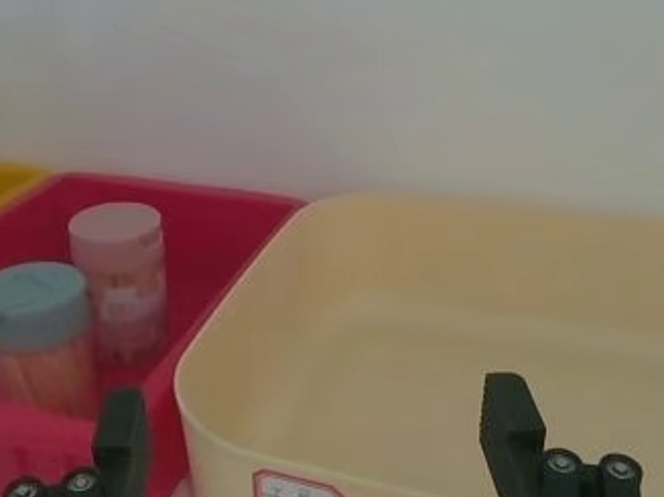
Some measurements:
The distance between the lens and the spot at (23, 473) is 30.2 centimetres.
In this photo, of the spot at (516, 199) and the spot at (358, 483), the more distant one is the spot at (516, 199).
The estimated depth of the spot at (250, 250) from the camera is 49.3 centimetres.
In camera coordinates, the spot at (409, 167) has a depth of 48.2 centimetres.
The spot at (610, 149) has a depth from the camera of 44.9 centimetres.
